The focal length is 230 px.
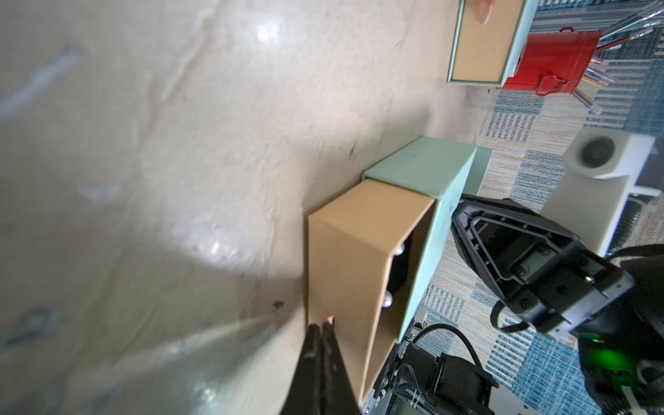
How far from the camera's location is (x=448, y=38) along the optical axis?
0.142m

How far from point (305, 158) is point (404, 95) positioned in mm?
73

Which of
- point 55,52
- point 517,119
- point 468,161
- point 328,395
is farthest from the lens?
point 517,119

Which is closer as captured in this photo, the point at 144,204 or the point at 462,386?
the point at 144,204

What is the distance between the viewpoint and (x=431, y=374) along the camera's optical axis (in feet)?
1.300

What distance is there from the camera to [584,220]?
176mm

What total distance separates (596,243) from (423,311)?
1.613ft

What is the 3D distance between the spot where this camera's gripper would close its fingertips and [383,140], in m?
0.085

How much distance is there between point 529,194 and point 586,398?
1.360 ft

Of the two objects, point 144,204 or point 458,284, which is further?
point 458,284

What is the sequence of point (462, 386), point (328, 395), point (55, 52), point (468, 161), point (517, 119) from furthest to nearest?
1. point (517, 119)
2. point (462, 386)
3. point (468, 161)
4. point (328, 395)
5. point (55, 52)

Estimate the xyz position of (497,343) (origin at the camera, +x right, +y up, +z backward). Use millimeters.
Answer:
(442, -334, -578)

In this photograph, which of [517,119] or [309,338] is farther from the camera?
[517,119]

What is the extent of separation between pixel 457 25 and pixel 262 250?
0.572 ft

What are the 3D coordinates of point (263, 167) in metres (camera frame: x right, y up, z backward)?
(-0.015, 0.008, -0.061)

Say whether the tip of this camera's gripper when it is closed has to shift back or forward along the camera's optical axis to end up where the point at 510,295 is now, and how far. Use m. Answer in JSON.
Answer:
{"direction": "forward", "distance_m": 0.086}

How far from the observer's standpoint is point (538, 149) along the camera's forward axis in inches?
21.89

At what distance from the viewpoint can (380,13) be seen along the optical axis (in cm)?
8.0

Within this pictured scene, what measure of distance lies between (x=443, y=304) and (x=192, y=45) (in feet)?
2.527

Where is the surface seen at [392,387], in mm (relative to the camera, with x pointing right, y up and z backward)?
(132, -324, -430)

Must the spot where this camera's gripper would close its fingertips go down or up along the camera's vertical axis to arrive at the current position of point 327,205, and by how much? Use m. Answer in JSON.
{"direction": "up", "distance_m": 0.049}

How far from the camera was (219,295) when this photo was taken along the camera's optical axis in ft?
0.204

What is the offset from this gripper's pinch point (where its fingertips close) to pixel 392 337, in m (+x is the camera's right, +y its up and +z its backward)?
(0.040, -0.022, -0.036)

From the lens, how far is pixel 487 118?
504mm

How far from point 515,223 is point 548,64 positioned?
38.8 centimetres

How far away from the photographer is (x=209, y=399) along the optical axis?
0.235 feet

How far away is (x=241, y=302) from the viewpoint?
6.9cm
